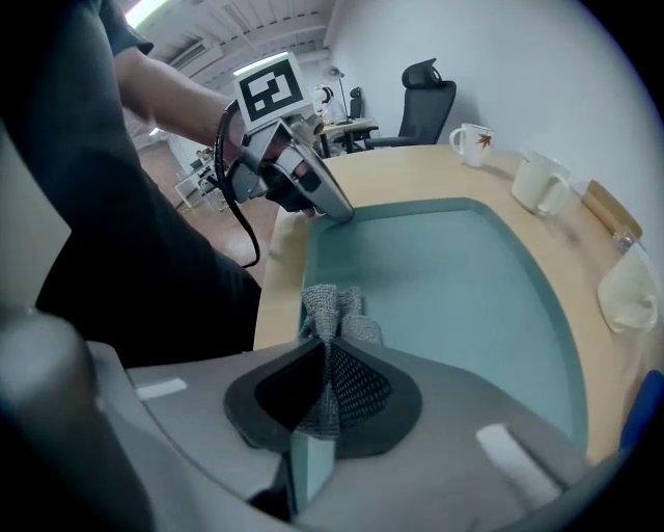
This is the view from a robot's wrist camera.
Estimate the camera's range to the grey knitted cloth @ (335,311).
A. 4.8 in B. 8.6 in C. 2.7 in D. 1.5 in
A.

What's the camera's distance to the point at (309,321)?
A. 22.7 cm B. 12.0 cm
B.

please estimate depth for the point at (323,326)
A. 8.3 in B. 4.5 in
B.

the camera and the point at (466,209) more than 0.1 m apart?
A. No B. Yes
B.

